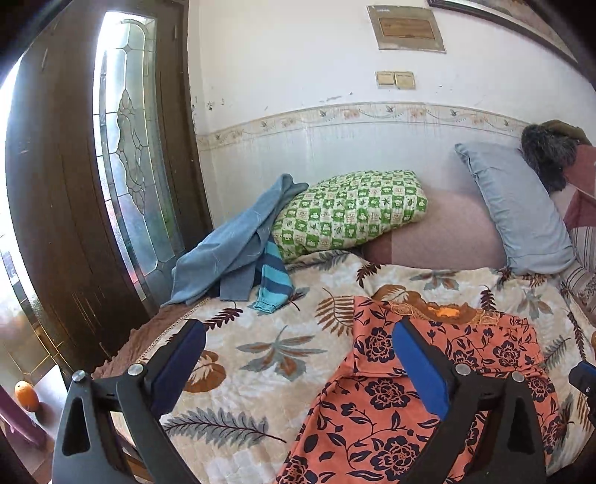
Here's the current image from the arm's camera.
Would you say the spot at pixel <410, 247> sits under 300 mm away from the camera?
no
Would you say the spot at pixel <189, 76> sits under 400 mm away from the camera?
no
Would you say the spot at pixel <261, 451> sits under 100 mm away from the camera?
no
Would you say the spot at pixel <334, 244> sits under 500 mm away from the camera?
no
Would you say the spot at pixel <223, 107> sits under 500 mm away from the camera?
no
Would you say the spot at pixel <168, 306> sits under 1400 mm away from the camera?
yes
